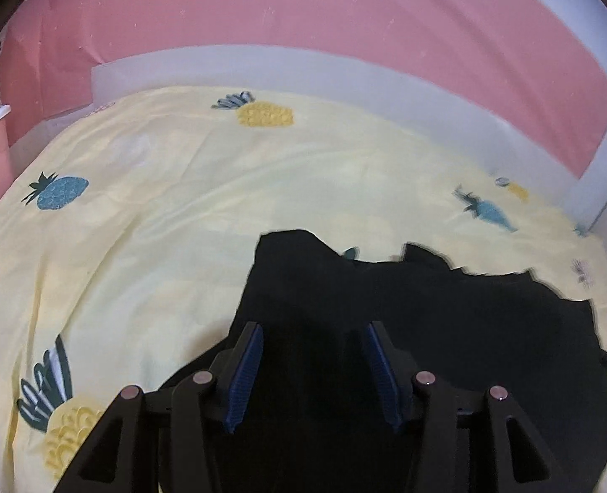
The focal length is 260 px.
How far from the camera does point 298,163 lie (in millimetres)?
385

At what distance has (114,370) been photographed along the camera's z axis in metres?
0.141

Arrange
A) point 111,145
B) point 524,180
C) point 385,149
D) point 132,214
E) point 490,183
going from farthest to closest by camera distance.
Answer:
point 524,180, point 490,183, point 385,149, point 111,145, point 132,214

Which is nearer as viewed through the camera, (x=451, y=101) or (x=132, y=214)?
(x=132, y=214)

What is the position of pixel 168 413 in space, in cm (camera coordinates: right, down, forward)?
(-4.4, 5.2, 6.1)

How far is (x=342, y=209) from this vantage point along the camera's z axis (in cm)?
34.2

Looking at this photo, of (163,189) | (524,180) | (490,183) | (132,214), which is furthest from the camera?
(524,180)

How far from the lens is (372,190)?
38.5 cm

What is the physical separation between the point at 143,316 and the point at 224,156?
27.2cm

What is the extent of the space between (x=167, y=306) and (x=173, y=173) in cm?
21.4

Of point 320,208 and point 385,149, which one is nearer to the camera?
point 320,208

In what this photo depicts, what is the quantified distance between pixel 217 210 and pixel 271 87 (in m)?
0.422

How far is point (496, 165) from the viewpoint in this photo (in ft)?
1.943

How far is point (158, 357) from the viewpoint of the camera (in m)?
0.160

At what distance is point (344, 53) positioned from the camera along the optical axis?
464 millimetres

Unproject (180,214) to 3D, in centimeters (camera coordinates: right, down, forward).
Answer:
(-14.1, -3.8, 27.3)

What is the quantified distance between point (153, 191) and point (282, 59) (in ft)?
1.432

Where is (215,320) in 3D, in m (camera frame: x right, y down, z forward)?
(-0.072, 0.059, 0.195)

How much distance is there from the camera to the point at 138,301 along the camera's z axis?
187 mm

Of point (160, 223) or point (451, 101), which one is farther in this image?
point (451, 101)

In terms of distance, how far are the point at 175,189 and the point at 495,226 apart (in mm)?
570

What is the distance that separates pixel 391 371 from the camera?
80mm

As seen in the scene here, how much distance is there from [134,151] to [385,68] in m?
0.552
